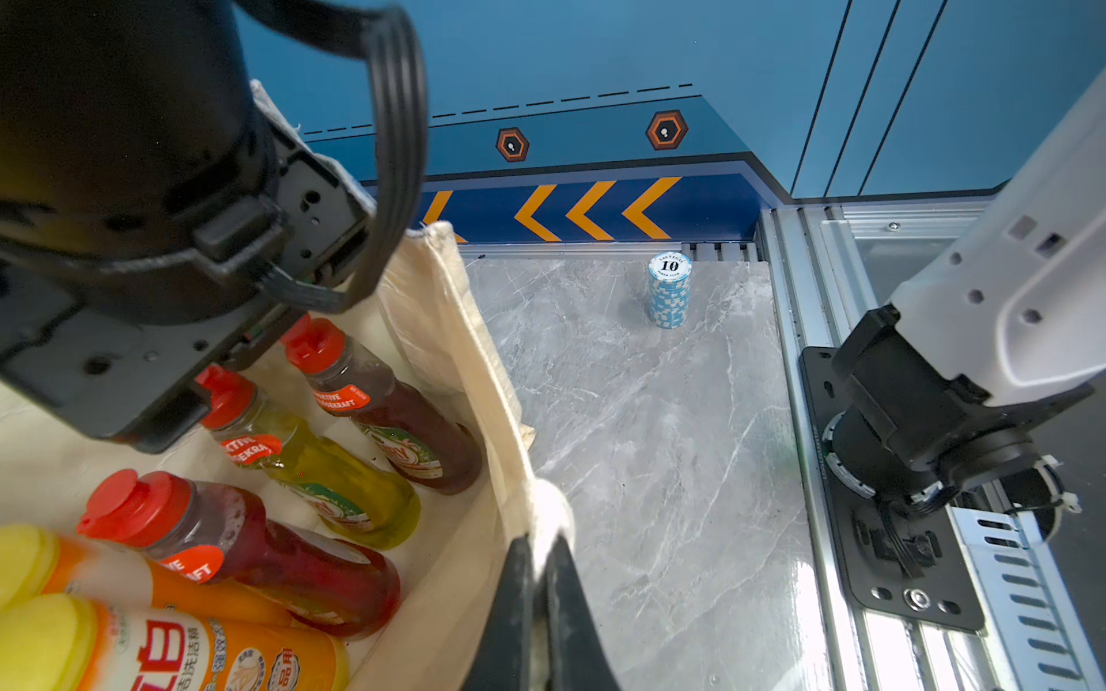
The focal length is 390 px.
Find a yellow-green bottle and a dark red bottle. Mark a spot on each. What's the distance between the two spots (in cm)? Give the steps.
Yellow-green bottle: pixel (363, 500), depth ≈ 28.3 cm
Dark red bottle: pixel (432, 450), depth ≈ 28.1 cm
Difference across the image ≈ 6.1 cm
Depth difference = 28.3 − 28.1 = 0.2 cm
Straight-line distance = √(difference across the image² + depth difference²) = √(6.1² + 0.2²) = 6.1 cm
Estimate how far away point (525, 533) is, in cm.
9.0
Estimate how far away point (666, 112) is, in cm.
45.7
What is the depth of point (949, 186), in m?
0.438
